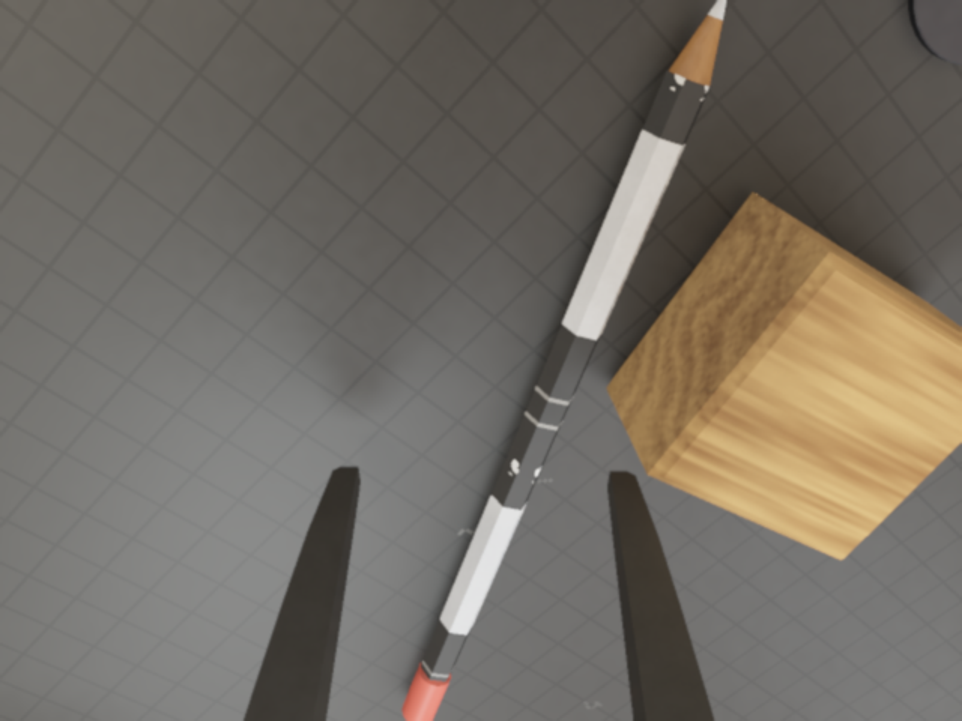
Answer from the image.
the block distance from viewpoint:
0.112 meters
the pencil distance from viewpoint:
0.129 meters
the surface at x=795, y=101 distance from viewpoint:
0.119 meters
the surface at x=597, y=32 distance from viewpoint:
0.111 meters
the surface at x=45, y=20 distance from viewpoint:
0.103 meters
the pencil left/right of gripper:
right
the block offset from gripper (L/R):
0.043 meters right
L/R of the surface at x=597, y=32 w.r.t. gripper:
right
